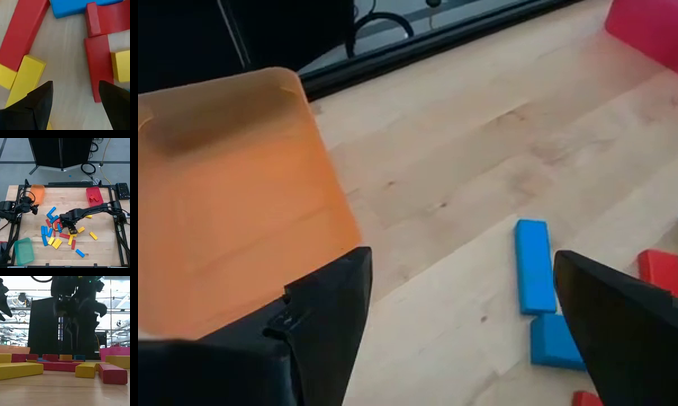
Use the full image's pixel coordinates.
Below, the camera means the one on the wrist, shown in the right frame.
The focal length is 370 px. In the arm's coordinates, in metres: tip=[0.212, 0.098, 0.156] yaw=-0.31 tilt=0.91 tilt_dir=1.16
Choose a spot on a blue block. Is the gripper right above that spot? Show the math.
Blue block: pixel (534, 265)
Going straight down, the gripper lands at: (413, 361)
Error right in the picture ≈ 0.092 m
Error up in the picture ≈ 0.069 m
Picture right, in the arm's axes = (cos(yaw), sin(yaw)) = (cos(-0.31), sin(-0.31)) = (0.952, -0.305)
Picture up, in the arm's axes = (-sin(yaw), cos(yaw)) = (0.305, 0.952)
Move = error right · picture right + error up · picture up = 0.092 · (0.952, -0.305) + 0.069 · (0.305, 0.952) = (0.109, 0.038) m
New position = tip + move = (0.212, 0.098) + (0.109, 0.038) = (0.321, 0.136) m
Length of the move = √(0.109² + 0.038²) = 0.115 m
Lined up (within 0.02 m)? 0.115 ≥ 0.02, so no
